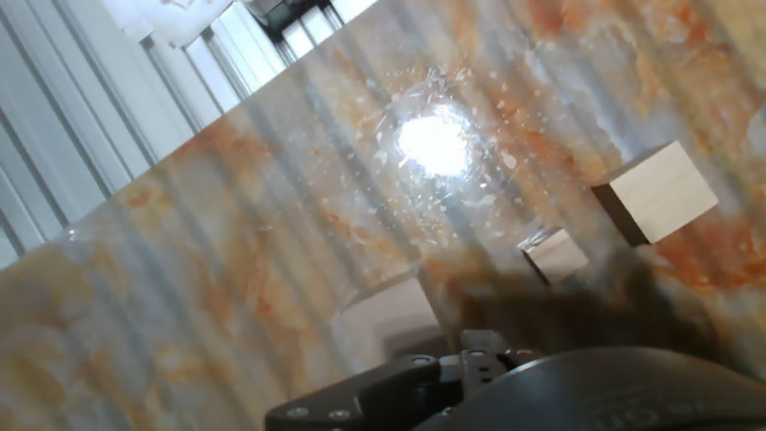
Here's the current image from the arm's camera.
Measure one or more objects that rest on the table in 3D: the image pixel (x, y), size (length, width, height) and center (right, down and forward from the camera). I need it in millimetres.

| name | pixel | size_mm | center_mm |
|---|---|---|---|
| wooden block | [660, 192] | [56, 52, 48] | [180, -15, 371] |
| wooden block | [555, 255] | [32, 31, 31] | [121, 28, 386] |

